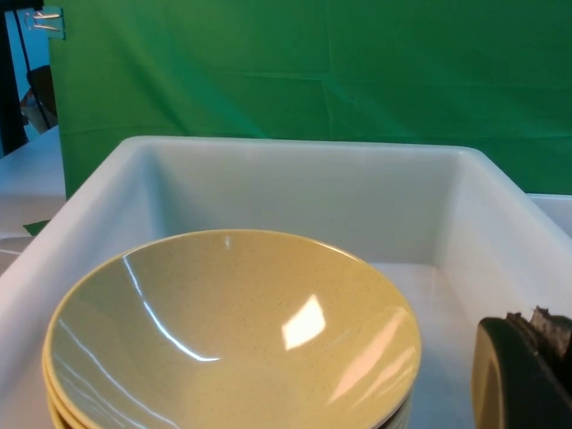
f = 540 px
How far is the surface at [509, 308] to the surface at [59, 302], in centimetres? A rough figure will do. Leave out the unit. 37
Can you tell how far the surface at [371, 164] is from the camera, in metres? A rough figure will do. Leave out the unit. 0.62
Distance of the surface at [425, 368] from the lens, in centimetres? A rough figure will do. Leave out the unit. 50
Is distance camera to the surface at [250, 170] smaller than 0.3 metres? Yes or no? no
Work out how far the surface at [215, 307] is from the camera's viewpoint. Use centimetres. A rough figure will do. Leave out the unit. 45
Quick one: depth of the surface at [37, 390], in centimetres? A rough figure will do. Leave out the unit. 35
